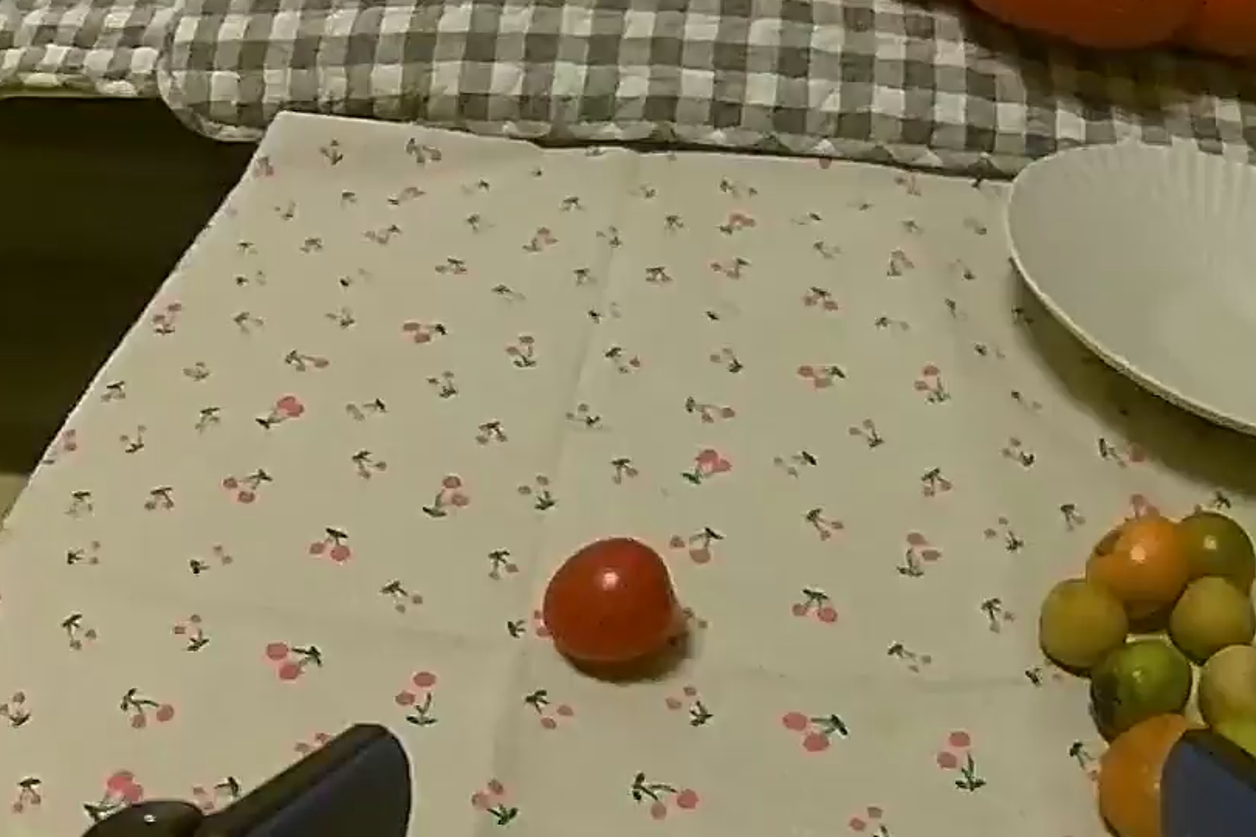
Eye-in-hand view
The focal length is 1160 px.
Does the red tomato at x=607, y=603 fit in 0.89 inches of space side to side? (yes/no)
no
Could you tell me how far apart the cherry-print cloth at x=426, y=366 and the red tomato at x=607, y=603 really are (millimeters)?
Roughly 153 millimeters.
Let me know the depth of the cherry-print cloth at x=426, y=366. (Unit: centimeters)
The camera is 41.7 centimeters from the cherry-print cloth at x=426, y=366.
